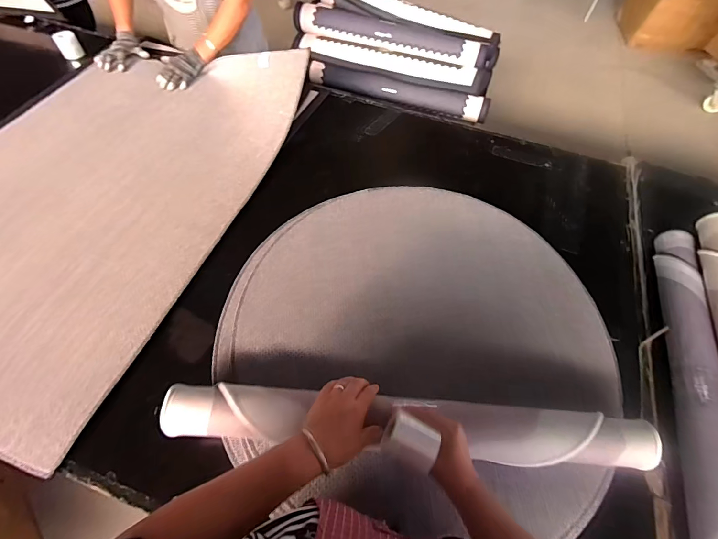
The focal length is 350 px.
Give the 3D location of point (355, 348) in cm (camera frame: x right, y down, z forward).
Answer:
(-0.7, 15.8, 70.6)

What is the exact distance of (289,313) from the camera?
2.409 feet

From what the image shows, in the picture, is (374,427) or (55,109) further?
(55,109)

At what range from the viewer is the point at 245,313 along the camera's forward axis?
73.8 centimetres

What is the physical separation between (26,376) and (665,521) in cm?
119.4

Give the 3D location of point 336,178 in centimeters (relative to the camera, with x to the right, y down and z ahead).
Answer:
(-6.5, -26.1, 101.1)

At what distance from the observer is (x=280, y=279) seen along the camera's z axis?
781 mm

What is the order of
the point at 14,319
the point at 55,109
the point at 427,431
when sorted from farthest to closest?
1. the point at 55,109
2. the point at 14,319
3. the point at 427,431

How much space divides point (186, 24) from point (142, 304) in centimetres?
104.6

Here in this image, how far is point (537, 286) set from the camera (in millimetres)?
821

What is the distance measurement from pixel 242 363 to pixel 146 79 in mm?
1092

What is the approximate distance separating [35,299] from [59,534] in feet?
3.279

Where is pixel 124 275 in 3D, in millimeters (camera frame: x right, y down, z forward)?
(-530, 14, 801)

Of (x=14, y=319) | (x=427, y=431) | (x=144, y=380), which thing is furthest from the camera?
(x=14, y=319)

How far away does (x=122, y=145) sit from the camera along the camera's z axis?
103.0 cm

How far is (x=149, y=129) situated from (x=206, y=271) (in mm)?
580

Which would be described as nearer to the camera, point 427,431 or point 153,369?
point 427,431

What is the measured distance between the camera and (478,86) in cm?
138.2

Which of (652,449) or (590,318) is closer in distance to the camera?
(652,449)

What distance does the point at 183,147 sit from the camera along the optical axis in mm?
1048

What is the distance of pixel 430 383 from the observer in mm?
703

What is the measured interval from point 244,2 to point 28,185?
848 mm

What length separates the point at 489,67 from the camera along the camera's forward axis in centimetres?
157.9
